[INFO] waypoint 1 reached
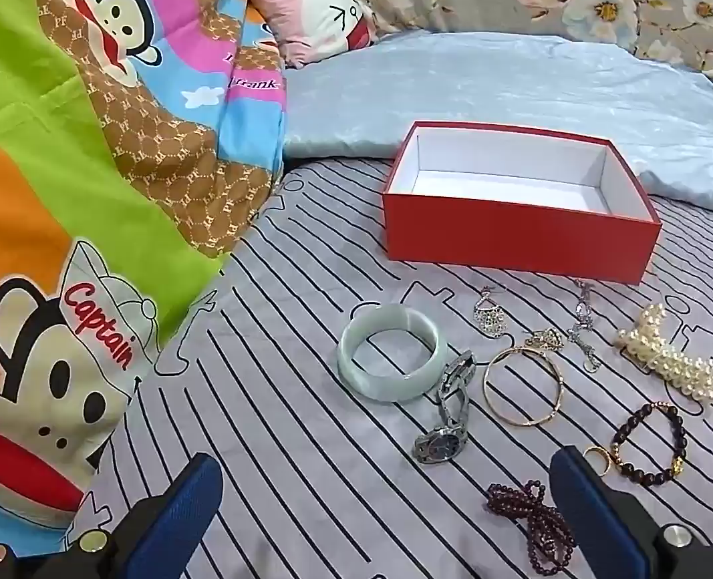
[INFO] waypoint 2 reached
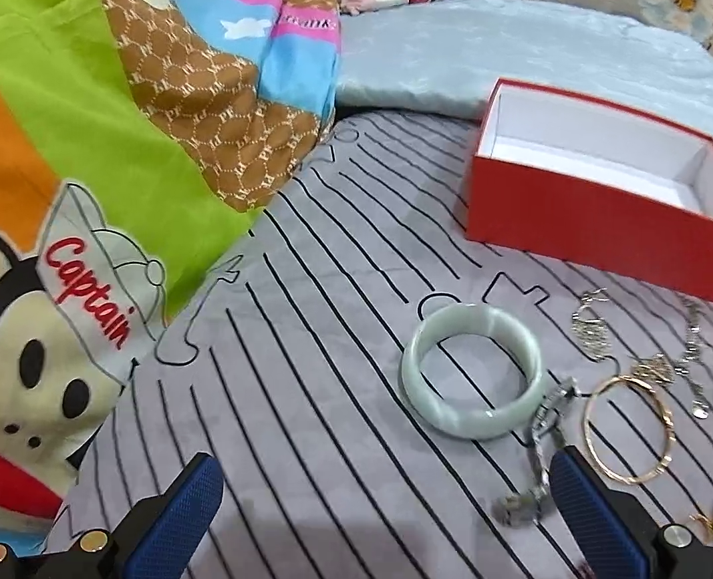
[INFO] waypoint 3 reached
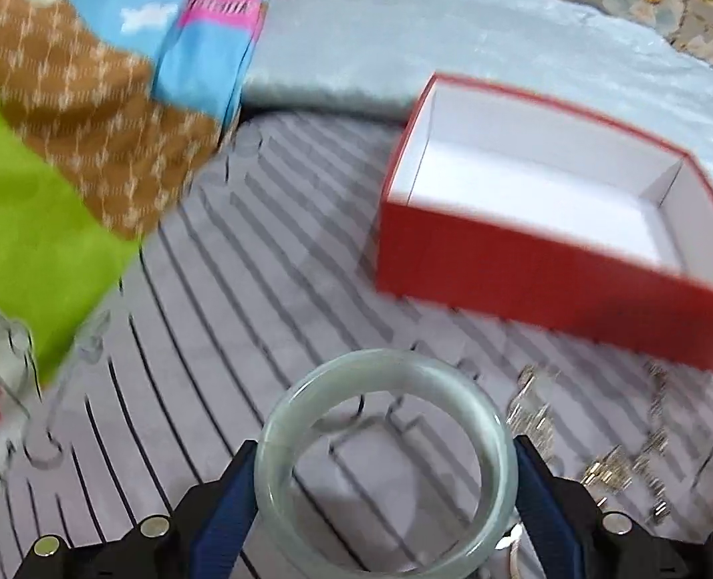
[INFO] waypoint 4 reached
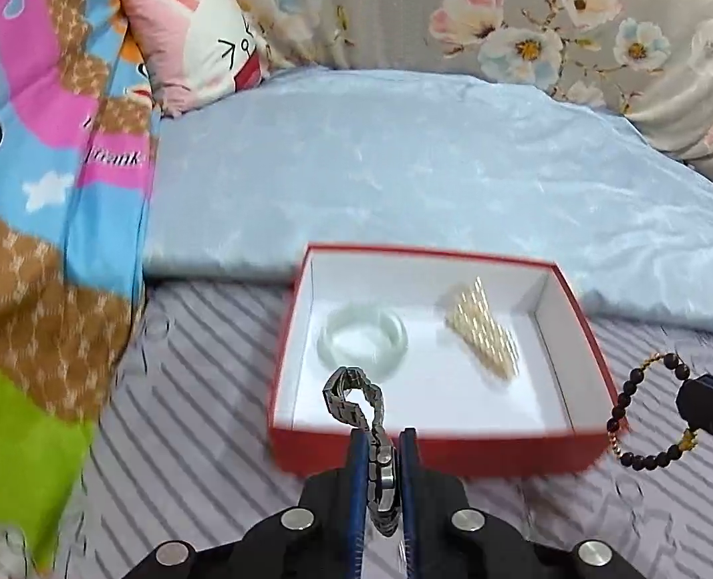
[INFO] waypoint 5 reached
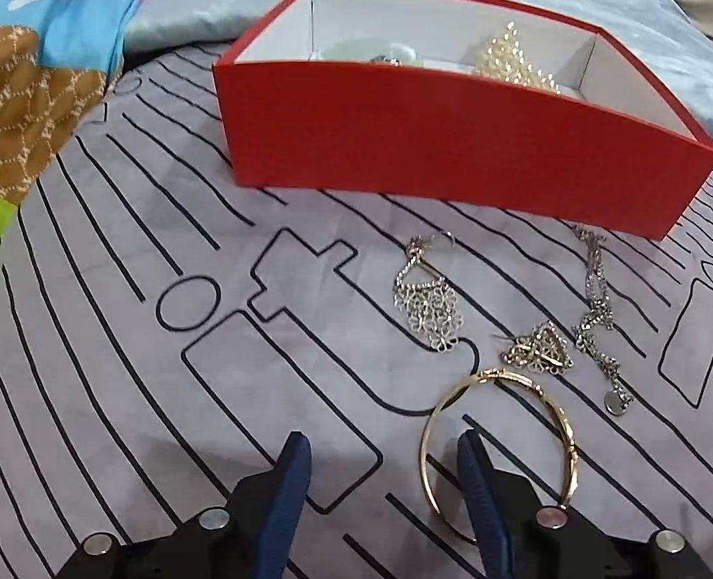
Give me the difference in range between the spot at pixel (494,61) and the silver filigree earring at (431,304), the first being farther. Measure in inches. 4.0 inches
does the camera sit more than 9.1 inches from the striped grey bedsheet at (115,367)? no
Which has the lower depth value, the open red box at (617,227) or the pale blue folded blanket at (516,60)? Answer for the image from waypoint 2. the open red box
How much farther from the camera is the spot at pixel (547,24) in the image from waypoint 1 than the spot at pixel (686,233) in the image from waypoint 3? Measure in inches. 25.8 inches
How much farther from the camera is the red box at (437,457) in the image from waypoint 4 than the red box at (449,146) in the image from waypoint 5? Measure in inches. 2.7 inches
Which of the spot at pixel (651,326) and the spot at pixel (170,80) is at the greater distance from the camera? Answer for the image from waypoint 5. the spot at pixel (170,80)
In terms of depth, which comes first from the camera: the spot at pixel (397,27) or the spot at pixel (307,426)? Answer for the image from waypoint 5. the spot at pixel (307,426)
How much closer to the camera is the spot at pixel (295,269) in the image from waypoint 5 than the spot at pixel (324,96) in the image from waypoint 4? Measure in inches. 26.0 inches
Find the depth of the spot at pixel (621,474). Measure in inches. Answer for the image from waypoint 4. 9.8 inches
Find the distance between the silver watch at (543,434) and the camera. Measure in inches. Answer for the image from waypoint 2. 6.9 inches
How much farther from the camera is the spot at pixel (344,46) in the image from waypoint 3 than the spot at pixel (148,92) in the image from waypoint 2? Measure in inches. 3.8 inches
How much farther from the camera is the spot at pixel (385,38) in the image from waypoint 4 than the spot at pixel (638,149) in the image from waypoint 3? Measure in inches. 25.4 inches
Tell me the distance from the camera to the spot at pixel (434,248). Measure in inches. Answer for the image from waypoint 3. 7.4 inches
